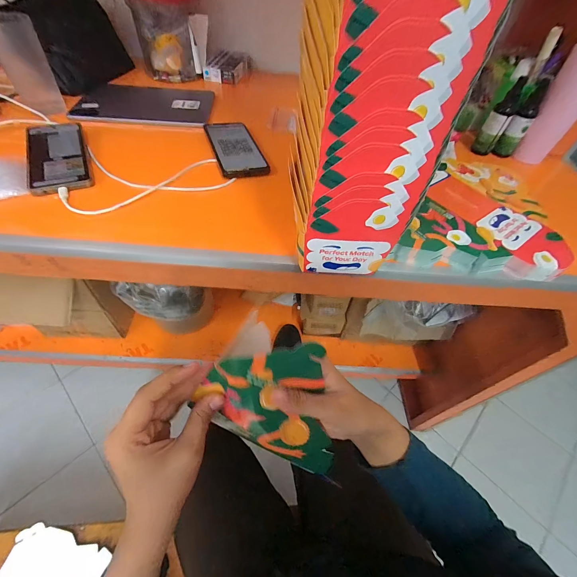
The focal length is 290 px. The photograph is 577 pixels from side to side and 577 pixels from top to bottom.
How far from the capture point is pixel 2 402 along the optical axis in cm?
99.6

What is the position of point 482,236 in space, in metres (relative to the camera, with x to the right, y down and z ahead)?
(0.254, -0.068, 0.378)

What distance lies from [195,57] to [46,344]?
1010 millimetres

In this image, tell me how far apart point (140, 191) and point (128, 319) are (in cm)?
71.8

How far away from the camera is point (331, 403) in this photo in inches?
8.86

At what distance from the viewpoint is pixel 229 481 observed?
49.0 cm

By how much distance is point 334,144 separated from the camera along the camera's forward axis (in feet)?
0.74

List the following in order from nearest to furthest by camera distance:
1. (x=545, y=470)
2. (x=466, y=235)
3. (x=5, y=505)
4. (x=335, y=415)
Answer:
1. (x=335, y=415)
2. (x=466, y=235)
3. (x=5, y=505)
4. (x=545, y=470)

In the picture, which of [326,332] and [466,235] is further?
[326,332]

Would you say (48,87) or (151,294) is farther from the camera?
(151,294)

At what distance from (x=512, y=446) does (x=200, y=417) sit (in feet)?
4.59

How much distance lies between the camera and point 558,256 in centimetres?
36.4

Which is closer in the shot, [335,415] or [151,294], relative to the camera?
[335,415]

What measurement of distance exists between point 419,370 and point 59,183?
1.08 m

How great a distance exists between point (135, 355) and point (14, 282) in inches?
16.01

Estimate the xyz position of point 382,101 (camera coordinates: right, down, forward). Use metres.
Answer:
(0.067, -0.133, 0.205)

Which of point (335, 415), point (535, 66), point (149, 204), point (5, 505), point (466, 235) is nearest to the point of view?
point (335, 415)

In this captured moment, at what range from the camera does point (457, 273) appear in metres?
0.38

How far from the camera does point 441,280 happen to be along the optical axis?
0.39 meters

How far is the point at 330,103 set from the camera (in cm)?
20.6

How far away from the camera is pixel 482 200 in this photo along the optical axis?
1.422ft

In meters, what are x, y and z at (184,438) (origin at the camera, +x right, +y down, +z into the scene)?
(-0.078, 0.113, 0.217)

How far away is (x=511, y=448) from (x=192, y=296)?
1329 mm
